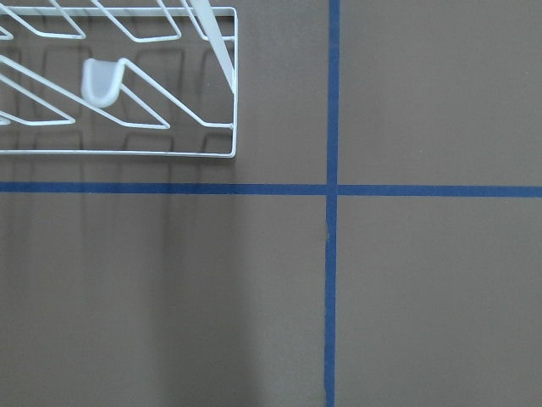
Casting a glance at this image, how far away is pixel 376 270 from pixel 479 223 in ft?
0.33

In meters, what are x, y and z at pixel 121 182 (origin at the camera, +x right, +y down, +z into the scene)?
(-0.138, -0.018, 0.361)

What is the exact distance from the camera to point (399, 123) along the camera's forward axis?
1.161 ft

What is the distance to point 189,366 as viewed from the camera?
35.9cm

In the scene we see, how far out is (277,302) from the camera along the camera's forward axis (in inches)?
14.08

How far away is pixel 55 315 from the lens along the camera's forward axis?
1.187 feet

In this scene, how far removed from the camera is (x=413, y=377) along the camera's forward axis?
0.35 m

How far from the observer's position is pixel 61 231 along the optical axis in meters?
0.36

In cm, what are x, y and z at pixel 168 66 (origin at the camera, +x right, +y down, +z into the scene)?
(-9.5, -12.4, 35.9)

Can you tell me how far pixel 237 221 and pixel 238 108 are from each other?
103 mm

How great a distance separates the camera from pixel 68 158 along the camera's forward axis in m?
0.36

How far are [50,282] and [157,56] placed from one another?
231mm

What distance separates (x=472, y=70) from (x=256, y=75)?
7.70 inches

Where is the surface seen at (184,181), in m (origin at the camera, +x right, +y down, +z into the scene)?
(-0.080, -0.019, 0.359)

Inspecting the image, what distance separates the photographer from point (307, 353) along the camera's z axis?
1.171ft

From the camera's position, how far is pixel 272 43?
0.36 meters

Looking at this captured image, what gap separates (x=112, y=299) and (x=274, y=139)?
210 mm

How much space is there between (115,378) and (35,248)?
0.14 meters
